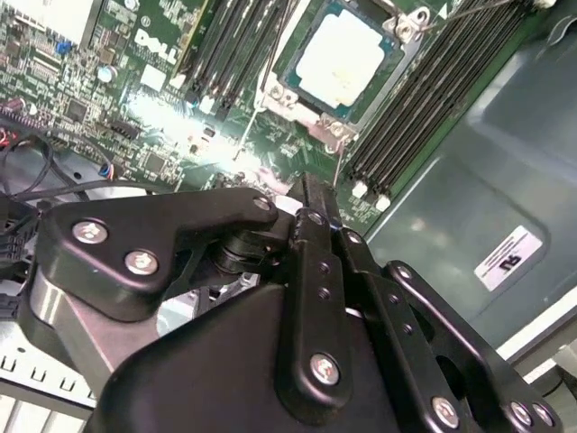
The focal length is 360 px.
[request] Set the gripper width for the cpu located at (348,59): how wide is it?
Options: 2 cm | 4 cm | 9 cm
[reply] 4 cm
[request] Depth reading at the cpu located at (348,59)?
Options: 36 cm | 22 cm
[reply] 22 cm
